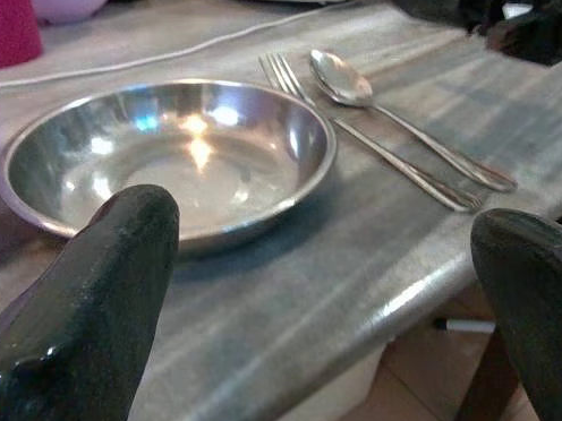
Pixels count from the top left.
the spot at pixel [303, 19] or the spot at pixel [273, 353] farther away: the spot at pixel [303, 19]
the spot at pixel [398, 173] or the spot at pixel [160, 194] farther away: the spot at pixel [398, 173]
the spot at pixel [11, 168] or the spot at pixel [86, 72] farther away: the spot at pixel [86, 72]
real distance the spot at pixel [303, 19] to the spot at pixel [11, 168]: 407 mm
